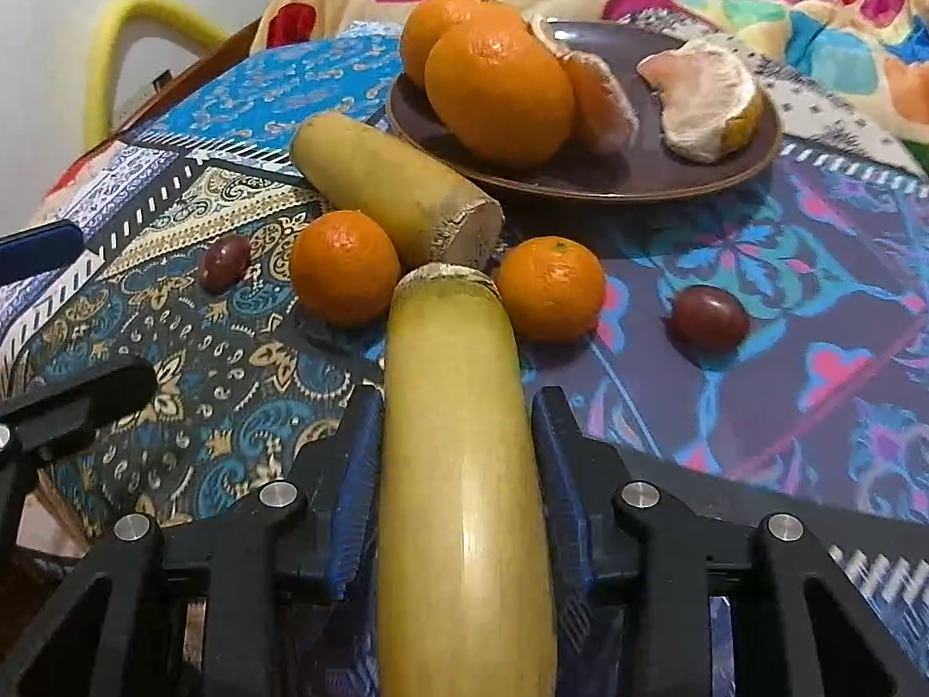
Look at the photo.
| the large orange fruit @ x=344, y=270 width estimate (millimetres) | 34 |
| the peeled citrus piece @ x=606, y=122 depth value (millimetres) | 165 |
